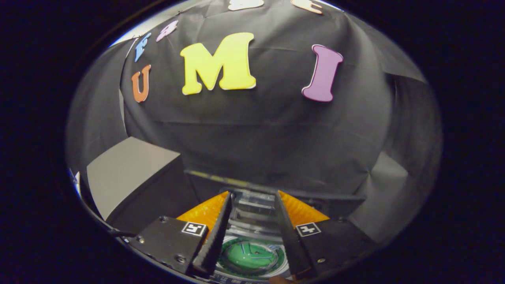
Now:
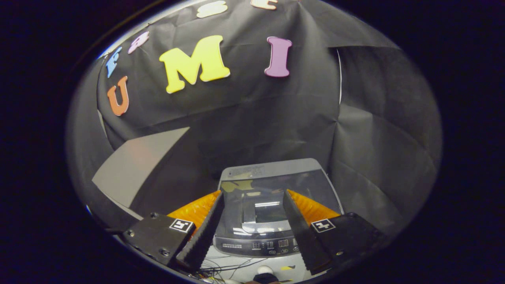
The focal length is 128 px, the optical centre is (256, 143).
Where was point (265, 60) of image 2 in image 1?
[305, 75]
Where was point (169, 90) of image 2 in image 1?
[184, 91]
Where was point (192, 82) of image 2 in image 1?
[210, 87]
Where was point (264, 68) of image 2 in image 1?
[302, 85]
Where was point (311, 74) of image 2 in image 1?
[358, 105]
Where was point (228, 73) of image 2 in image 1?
[253, 84]
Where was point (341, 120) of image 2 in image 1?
[374, 172]
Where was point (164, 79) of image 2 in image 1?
[182, 78]
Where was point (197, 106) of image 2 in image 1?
[212, 117]
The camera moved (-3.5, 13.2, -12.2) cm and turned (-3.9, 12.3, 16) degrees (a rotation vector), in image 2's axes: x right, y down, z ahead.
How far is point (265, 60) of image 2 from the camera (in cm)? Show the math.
In image 1: (305, 75)
Lens distortion: too large to triangulate
Depth by eye: about 52.1 cm
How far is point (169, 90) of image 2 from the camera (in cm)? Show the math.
In image 1: (184, 91)
Lens distortion: too large to triangulate
Depth by eye: about 50.8 cm
